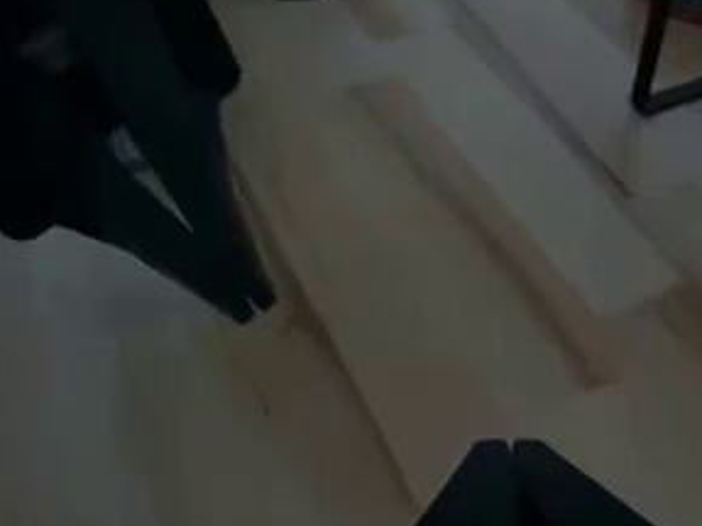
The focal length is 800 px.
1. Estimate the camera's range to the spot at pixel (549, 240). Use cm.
31.5 cm
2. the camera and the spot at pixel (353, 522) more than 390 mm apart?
No
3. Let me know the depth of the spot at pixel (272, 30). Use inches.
17.1 in
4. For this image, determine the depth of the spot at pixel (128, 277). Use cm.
31.7 cm
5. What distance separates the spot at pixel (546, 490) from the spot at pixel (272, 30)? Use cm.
38.5 cm
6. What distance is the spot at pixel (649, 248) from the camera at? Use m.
0.308 m
